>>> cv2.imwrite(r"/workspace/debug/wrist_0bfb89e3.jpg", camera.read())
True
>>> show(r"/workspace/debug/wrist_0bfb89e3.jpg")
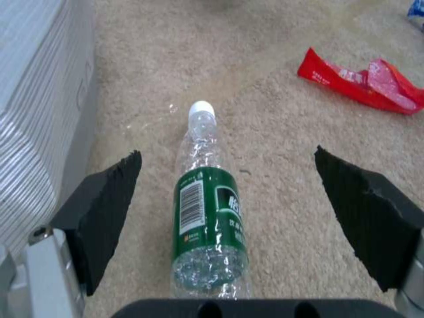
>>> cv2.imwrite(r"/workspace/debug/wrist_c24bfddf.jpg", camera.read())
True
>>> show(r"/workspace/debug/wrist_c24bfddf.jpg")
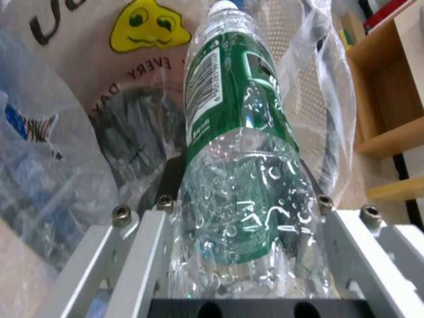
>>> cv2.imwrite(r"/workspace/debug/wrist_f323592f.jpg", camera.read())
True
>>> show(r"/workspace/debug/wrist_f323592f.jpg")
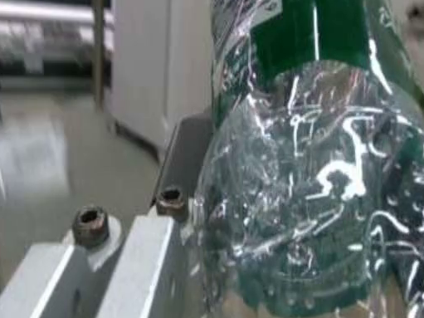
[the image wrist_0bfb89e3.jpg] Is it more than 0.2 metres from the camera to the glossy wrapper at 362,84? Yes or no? yes
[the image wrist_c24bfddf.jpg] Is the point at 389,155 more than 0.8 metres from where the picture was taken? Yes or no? yes
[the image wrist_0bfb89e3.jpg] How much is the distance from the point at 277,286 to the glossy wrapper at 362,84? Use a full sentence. The distance of the point at 277,286 from the glossy wrapper at 362,84 is about 0.310 metres.
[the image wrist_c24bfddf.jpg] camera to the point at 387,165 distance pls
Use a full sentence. The range from the camera to the point at 387,165 is 1.214 metres.
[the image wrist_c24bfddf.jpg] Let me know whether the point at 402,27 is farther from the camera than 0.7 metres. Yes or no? yes
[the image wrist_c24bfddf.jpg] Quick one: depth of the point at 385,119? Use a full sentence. The estimated depth of the point at 385,119 from the camera is 1.140 metres.
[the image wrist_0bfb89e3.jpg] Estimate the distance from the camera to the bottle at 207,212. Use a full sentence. From where the picture was taken, the bottle at 207,212 is about 0.163 metres away.
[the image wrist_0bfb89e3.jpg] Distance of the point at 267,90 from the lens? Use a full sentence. In camera coordinates, the point at 267,90 has a depth of 0.348 metres.
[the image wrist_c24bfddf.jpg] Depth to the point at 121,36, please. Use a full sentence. From where the picture was taken, the point at 121,36 is about 0.248 metres away.
